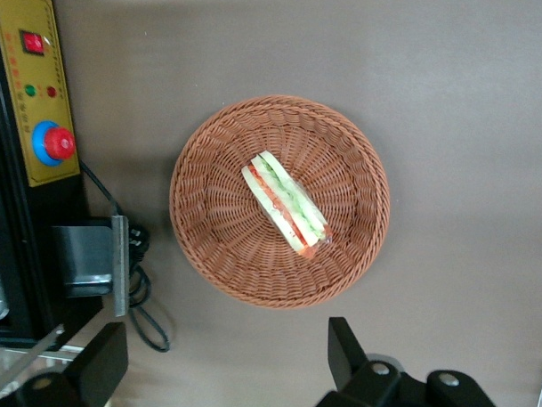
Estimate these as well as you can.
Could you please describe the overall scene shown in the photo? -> A wrapped sandwich lies in a round woven basket on a plain grey surface. To the left stands a dark machine with a yellow control panel, and a black cable lies beside it. Black gripper parts are visible along the bottom edge.
From the camera's point of view, which is nearer: the spot at pixel column 147, row 258 or the spot at pixel column 27, row 236? -> spot at pixel column 27, row 236
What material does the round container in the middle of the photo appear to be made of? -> Woven wicker or a similar material
Which is further into the scene, the sandwich at column 287, row 205 or the round reddish-brown basket at column 218, row 233? -> round reddish-brown basket
Next, the distance between the spot at pixel column 214, row 316 and the round reddish-brown basket at column 218, row 233. In centimetres, please. -> 15.3
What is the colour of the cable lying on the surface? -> The cable is black.
the depth at the red button at column 61, row 143, in centimetres? -> 44.7
